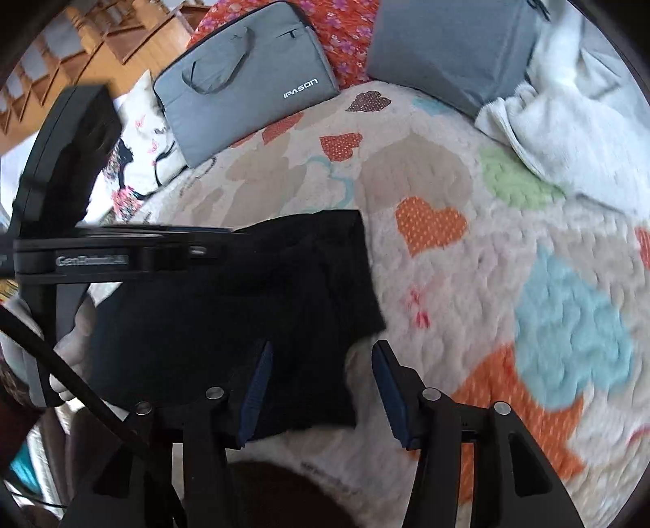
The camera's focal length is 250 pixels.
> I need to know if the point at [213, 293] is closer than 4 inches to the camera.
no
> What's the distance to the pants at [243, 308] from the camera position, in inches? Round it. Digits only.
7
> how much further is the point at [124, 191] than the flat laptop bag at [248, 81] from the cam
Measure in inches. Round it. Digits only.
6
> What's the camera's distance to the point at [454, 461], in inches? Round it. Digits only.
2
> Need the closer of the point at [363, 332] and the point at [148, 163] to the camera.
point at [363, 332]
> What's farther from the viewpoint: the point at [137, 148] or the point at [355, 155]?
point at [137, 148]
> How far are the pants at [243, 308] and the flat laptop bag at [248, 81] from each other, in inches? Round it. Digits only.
18
